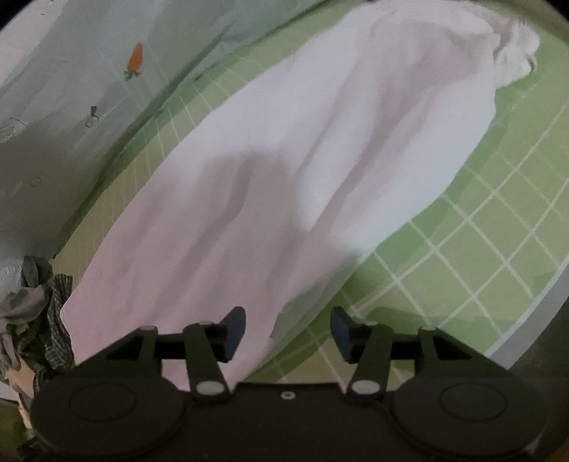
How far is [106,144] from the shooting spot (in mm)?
422

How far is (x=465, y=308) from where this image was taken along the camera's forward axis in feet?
0.490

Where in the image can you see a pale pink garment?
(302, 171)

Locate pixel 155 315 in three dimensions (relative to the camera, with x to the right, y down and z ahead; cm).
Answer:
(-14.0, 7.3, 24.3)

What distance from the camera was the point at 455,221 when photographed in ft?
0.563

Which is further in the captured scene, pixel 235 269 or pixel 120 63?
pixel 120 63

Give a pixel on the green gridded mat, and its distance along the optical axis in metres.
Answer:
[480, 231], 0.160 metres

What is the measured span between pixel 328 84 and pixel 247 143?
11.2 centimetres

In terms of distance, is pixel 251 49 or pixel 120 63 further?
pixel 251 49

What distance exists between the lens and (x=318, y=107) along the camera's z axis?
246 millimetres

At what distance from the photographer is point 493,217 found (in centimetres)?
15.7

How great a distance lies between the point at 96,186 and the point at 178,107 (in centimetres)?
28.1

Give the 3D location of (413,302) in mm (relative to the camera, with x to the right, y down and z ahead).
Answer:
(86, 40, 168)

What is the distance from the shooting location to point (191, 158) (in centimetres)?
31.4

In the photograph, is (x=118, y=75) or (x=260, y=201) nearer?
(x=260, y=201)

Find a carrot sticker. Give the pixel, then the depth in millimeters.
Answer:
[135, 60], 318 millimeters

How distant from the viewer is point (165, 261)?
0.262 m

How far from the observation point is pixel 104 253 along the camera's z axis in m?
0.322

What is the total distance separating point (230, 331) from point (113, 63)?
1.602ft

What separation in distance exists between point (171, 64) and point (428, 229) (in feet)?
1.681
